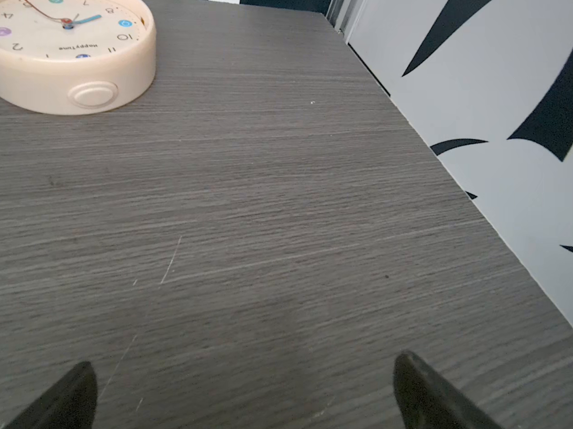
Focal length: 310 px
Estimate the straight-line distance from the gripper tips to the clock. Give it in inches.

9.5 inches

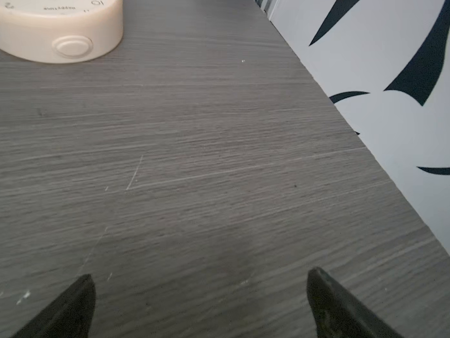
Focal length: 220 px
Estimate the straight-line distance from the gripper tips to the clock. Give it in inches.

9.4 inches

